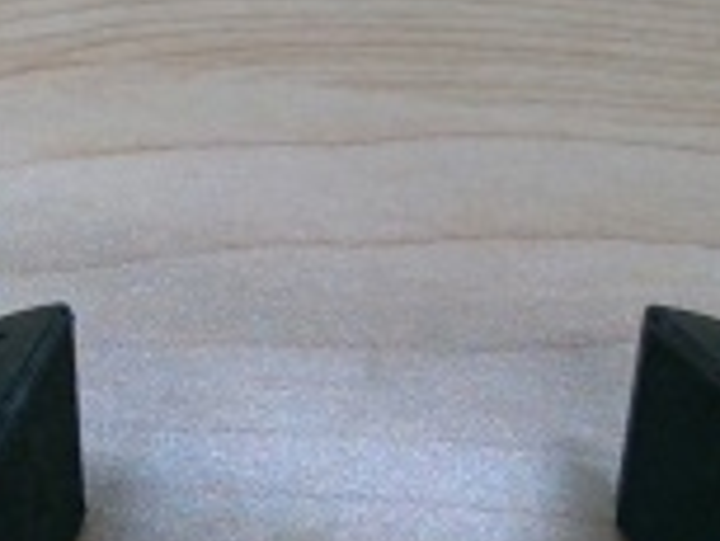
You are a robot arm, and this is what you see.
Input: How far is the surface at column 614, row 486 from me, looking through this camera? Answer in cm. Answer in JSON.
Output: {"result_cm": 11.0}
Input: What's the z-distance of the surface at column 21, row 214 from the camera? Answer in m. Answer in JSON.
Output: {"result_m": 0.124}
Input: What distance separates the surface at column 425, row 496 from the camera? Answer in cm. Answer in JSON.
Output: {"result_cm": 10.8}
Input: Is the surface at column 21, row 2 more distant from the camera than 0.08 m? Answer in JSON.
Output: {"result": true}
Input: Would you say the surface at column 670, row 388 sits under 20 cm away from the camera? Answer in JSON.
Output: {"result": true}
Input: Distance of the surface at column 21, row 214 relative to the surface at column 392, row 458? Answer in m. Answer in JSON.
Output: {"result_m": 0.055}
